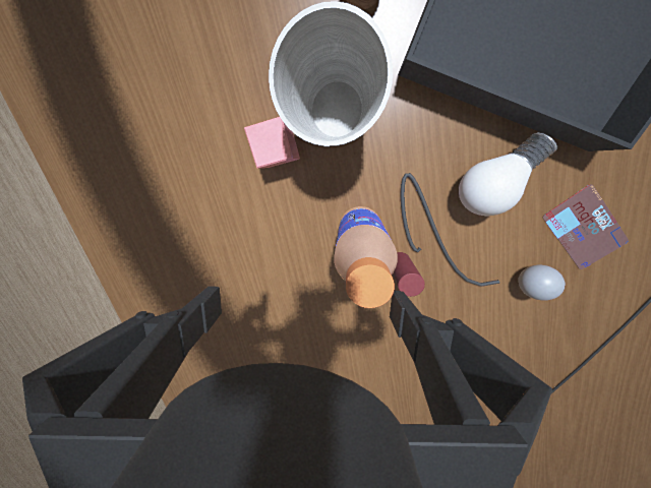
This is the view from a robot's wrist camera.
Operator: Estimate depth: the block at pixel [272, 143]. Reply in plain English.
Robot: Measured from the camera, the block at pixel [272, 143] is 24 cm away.
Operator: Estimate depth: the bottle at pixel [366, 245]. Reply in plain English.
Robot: Measured from the camera, the bottle at pixel [366, 245] is 18 cm away.
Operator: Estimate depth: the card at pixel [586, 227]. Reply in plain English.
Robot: Measured from the camera, the card at pixel [586, 227] is 28 cm away.
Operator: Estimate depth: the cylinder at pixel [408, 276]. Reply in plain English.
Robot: Measured from the camera, the cylinder at pixel [408, 276] is 25 cm away.
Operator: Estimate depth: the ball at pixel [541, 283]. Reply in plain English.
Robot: Measured from the camera, the ball at pixel [541, 283] is 26 cm away.
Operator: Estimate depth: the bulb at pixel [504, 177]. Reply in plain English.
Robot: Measured from the camera, the bulb at pixel [504, 177] is 22 cm away.
